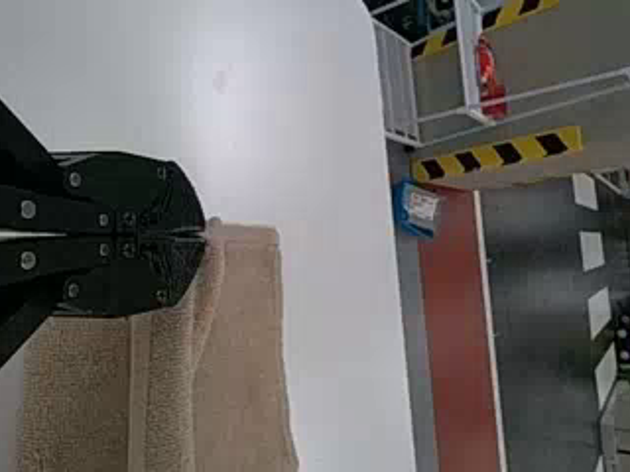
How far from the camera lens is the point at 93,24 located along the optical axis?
0.934 feet

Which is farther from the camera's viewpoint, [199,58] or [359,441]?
[359,441]

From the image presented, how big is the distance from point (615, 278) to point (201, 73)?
930.7 centimetres

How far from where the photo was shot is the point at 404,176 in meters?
2.133

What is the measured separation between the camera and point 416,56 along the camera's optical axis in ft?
7.061

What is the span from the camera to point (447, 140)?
2.023 meters

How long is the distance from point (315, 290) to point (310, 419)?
0.116 meters

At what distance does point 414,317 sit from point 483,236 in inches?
45.52

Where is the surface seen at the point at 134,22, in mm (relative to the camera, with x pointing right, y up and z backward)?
(-125, 149, -304)

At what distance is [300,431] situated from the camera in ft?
1.225

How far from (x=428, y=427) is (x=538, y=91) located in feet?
5.252

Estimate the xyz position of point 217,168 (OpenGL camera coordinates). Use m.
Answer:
(-0.075, 0.053, -0.338)

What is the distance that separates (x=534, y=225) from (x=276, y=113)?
13.472ft

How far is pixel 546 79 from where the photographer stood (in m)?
1.736

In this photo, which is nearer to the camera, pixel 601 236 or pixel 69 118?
pixel 69 118

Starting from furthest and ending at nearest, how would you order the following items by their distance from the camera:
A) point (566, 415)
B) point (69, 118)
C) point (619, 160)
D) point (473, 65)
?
point (566, 415) → point (619, 160) → point (473, 65) → point (69, 118)

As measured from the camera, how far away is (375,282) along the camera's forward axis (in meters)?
0.472

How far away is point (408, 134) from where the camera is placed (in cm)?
205.1

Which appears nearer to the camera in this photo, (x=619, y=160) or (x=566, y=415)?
(x=619, y=160)

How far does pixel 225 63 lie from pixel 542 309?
4147 mm

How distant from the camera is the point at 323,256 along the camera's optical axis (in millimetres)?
417

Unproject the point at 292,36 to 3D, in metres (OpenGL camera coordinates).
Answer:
(-0.021, 0.194, -0.415)

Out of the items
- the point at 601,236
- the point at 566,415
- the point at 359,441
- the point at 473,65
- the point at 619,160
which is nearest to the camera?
the point at 359,441
